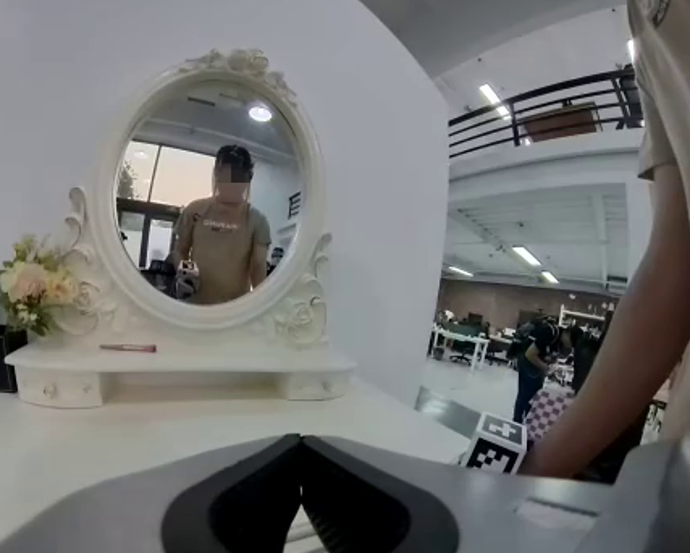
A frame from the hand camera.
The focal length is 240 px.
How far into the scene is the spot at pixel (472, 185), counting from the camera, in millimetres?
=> 3068 mm
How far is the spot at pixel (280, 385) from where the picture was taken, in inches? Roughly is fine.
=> 21 in
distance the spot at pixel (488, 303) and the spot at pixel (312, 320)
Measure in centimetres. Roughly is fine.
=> 604 cm
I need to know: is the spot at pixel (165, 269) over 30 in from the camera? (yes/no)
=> No
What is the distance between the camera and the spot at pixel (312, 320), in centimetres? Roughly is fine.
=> 66 cm
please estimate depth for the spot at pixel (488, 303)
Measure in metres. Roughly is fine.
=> 5.55 m
